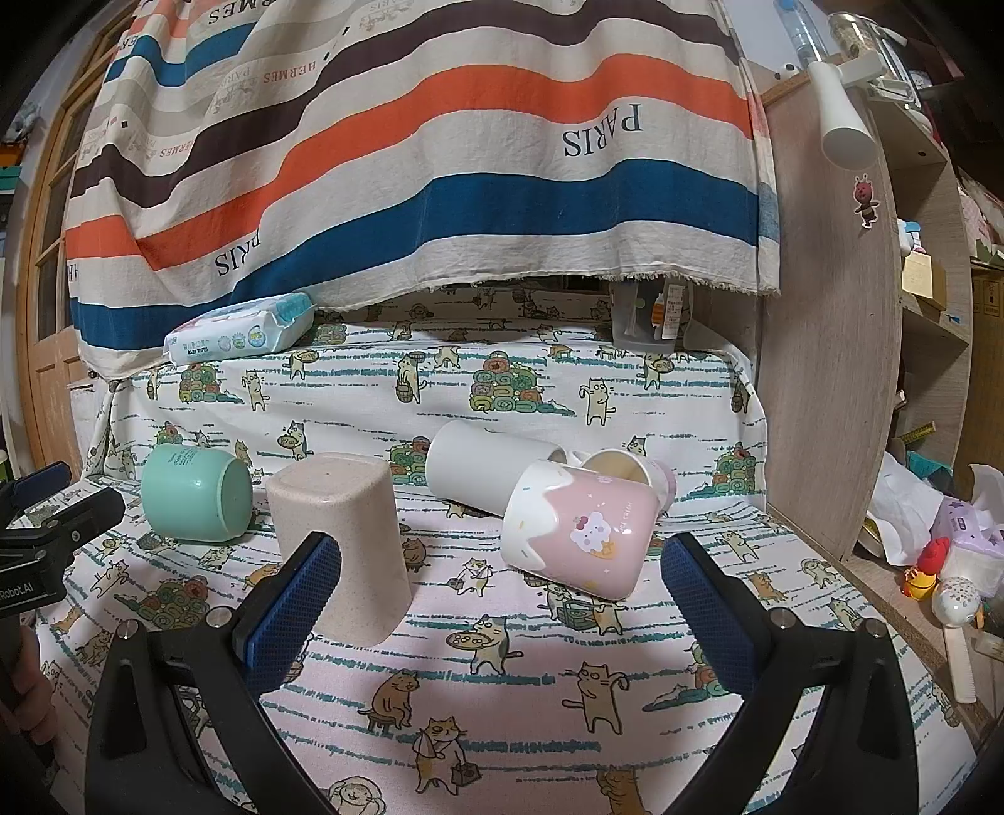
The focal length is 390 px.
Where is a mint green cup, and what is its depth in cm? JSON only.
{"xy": [196, 491], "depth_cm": 24.1}
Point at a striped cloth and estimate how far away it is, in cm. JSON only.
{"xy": [353, 154], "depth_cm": 34.7}
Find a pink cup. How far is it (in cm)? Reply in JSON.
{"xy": [576, 527], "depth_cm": 22.6}
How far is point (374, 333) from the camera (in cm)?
47.1
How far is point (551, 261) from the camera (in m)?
0.39
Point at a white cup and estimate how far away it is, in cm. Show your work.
Pixel: (475, 465)
Edges: (481, 510), (502, 432)
Size in pixels = sqrt((502 - 481)**2 + (510 - 432)**2) = 81 px
Real size ~ 7.3 cm
Depth = focal length * real size / size in pixels = 390 * 7.3 / 81 = 35.1 cm
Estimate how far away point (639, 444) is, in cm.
41.9
